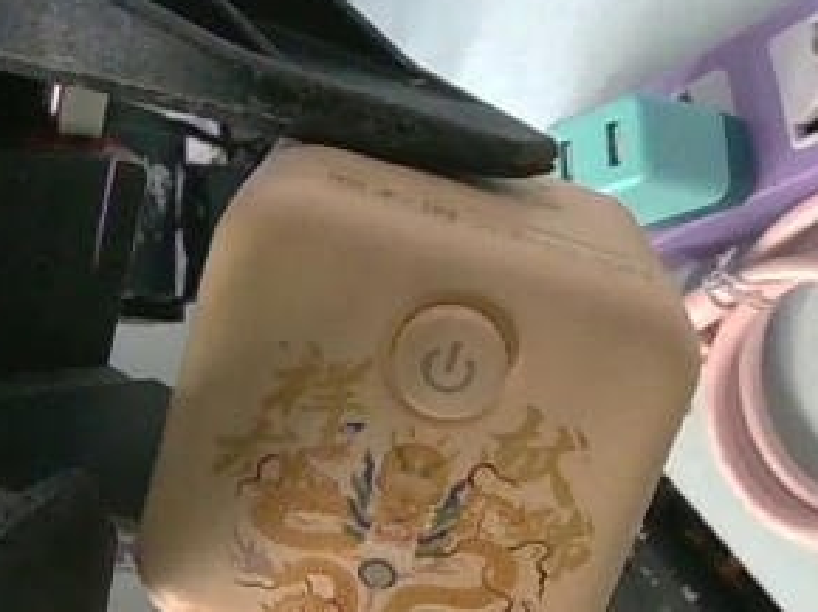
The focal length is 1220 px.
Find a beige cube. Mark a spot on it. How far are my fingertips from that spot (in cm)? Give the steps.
Where the fingertips would meet: pixel (463, 489), depth ≈ 14.9 cm
Beige cube: pixel (407, 430), depth ≈ 13.4 cm
Ahead = object depth - fingertip depth = 13.4 - 14.9 = -1.5 cm
Right of the fingertips ≈ -0.6 cm
Down from the fingertips ≈ -0.8 cm
Distance = √(ahead² + right² + down²) = √((-1.5)² + (-0.6)² + (-0.8)²) = 1.8 cm
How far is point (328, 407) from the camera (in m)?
0.134
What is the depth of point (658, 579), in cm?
40.0
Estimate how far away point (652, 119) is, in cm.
31.4
